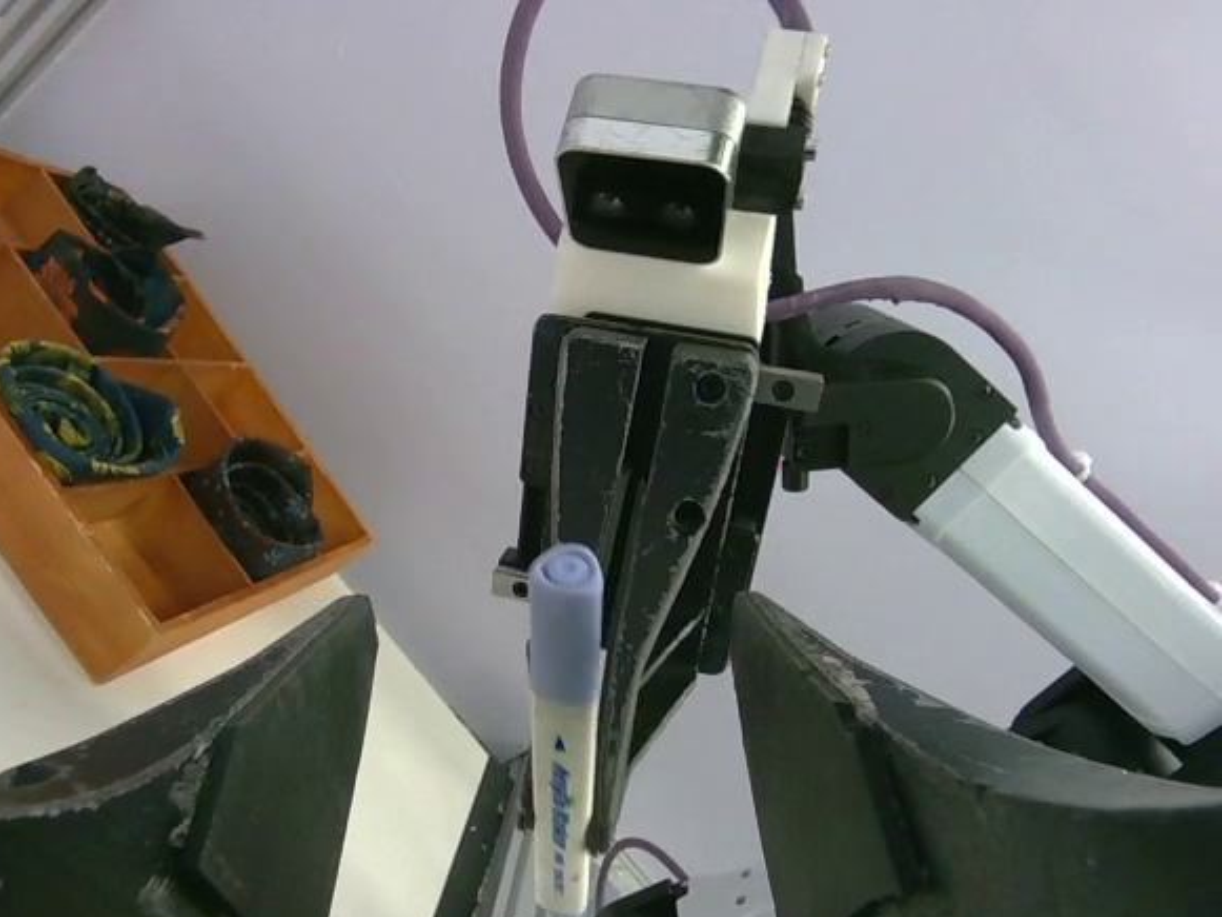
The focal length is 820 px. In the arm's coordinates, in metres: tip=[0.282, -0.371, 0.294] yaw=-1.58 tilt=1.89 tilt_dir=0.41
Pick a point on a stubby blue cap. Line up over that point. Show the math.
Stubby blue cap: pixel (564, 573)
Spot straight below the gripper: (548, 609)
Gap right in the image ~ -0.006 m
Gap up in the image ~ -0.006 m (measured parallel to the ground, though from here the point appears above the landing spot)
Image right, in the arm's axes = (cos(yaw), sin(yaw)) = (cos(-1.58), sin(-1.58)) = (-0.009, -1.000)
Image up, in the arm's axes = (-sin(yaw), cos(yaw)) = (1.000, -0.009)
Move = gap right * image right + gap up * image up = -0.006 * (-0.009, -1.000) + (-0.006) * (1.000, -0.009) = (-0.006, 0.006) m
New position = tip + move = (0.282, -0.371) + (-0.006, 0.006) = (0.276, -0.365) m
Length of the move = sqrt((-0.006)**2 + 0.006**2) = 0.008 m
Lined up already (within 0.02 m)? 0.008 < 0.02, so yes
